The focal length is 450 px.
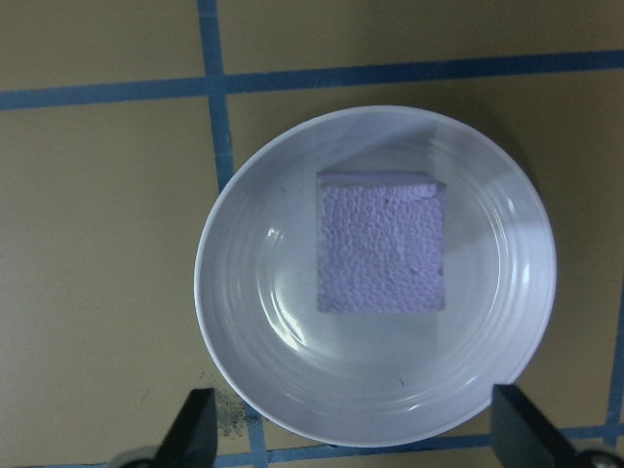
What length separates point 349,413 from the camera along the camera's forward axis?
11.08 inches

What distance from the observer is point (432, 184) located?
0.197 meters

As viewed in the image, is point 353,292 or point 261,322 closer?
point 353,292

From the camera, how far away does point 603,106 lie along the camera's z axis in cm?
25.2

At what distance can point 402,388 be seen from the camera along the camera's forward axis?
28.6 cm

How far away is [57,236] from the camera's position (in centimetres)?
26.1

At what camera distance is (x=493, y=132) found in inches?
9.97

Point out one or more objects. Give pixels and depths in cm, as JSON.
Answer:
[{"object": "purple block", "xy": [382, 244], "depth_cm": 20.0}, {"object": "lavender plate", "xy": [245, 323], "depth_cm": 26.7}]

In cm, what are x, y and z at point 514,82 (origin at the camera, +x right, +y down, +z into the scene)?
(10.8, -8.2, 24.7)

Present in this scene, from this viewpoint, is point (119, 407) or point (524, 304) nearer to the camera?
point (524, 304)

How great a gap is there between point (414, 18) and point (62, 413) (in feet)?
1.053

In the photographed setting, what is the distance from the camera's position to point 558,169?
260 mm

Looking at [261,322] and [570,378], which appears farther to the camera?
[570,378]

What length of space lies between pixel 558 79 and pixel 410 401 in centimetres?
20.8

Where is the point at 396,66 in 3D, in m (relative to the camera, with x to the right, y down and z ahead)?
(0.043, -0.089, 0.244)

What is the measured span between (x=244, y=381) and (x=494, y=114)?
0.209 meters

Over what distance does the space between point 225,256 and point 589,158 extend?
0.215 metres

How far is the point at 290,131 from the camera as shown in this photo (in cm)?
22.5
